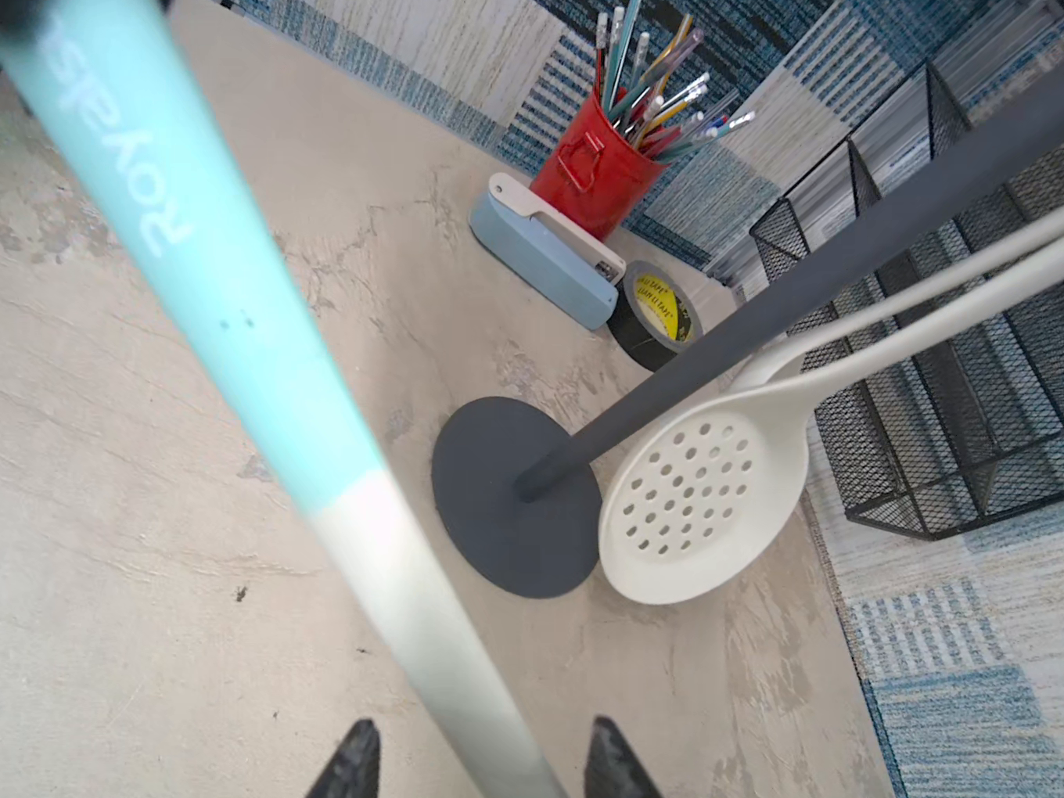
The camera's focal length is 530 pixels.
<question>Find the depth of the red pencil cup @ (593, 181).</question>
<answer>Maybe 45.6 centimetres.</answer>
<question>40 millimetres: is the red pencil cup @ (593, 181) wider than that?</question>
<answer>yes</answer>
